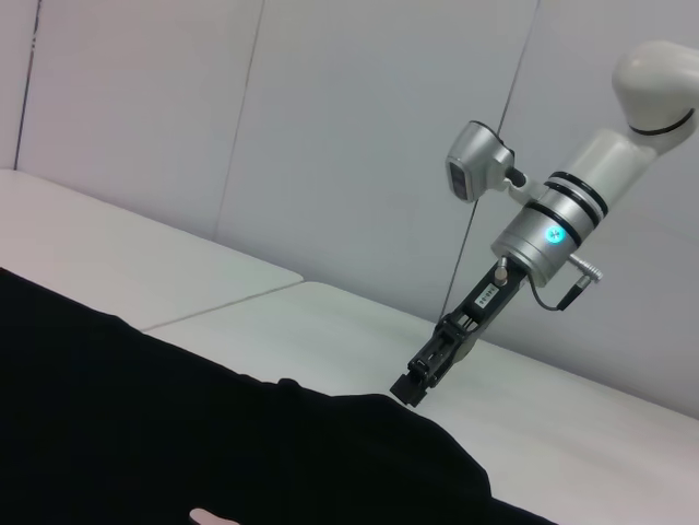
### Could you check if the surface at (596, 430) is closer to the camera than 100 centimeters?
Yes

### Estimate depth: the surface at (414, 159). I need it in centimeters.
Approx. 85.8 centimeters

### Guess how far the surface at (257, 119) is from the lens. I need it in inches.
Approx. 36.2 inches

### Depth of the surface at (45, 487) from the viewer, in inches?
Approx. 14.2 inches

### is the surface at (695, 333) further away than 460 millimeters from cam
Yes

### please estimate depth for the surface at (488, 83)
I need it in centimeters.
Approx. 81.5 centimeters

